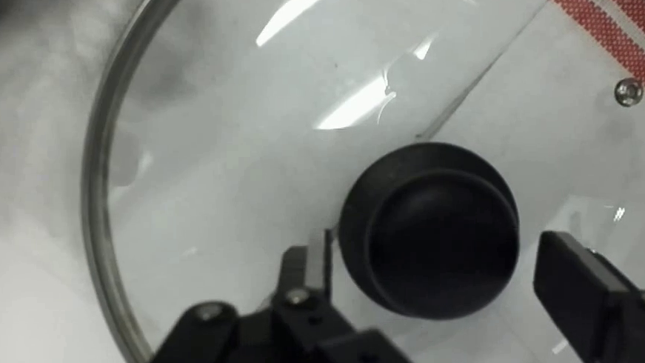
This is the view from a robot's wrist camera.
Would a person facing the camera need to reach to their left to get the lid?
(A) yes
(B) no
A
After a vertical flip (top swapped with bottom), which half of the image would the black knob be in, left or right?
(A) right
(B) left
A
